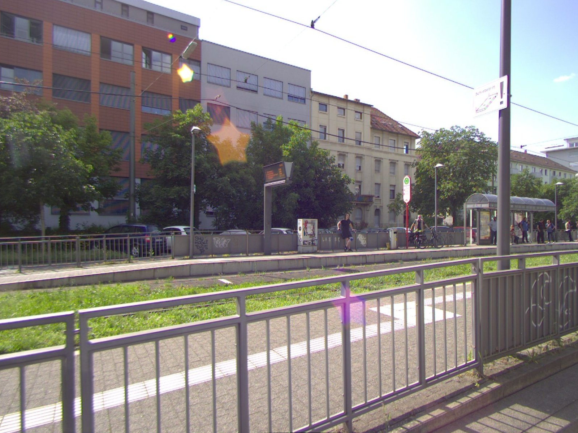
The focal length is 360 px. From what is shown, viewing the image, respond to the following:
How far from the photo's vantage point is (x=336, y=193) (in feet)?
96.8

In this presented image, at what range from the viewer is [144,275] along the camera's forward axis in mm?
10064

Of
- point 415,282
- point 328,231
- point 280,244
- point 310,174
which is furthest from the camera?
point 310,174

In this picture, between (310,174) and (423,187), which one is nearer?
(310,174)

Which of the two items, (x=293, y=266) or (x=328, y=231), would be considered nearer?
(x=293, y=266)

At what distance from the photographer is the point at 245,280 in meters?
8.77

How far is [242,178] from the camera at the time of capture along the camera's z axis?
25225mm

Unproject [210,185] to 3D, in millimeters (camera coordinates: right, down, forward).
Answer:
(-5013, -1907, 22974)

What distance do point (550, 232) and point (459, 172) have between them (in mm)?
16604

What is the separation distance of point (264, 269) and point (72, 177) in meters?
10.3

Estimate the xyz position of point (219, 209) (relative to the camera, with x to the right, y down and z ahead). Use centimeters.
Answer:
(-626, -62, 3233)

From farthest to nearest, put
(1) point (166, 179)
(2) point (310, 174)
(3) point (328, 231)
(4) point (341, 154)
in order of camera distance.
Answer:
(4) point (341, 154) → (2) point (310, 174) → (1) point (166, 179) → (3) point (328, 231)

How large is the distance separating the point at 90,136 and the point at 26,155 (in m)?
6.62

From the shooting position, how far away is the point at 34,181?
63.9ft

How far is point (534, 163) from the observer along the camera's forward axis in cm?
7748

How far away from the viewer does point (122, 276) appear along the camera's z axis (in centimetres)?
977

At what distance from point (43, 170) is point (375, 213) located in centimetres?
4388

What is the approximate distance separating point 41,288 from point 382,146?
50827 mm

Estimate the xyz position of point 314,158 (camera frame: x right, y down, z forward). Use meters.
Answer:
(2.10, -4.47, 28.61)

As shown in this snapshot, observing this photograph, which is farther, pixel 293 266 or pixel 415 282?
pixel 293 266

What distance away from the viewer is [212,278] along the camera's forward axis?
970 cm

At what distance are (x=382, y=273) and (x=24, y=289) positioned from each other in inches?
348

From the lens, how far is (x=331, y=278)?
9410 millimetres
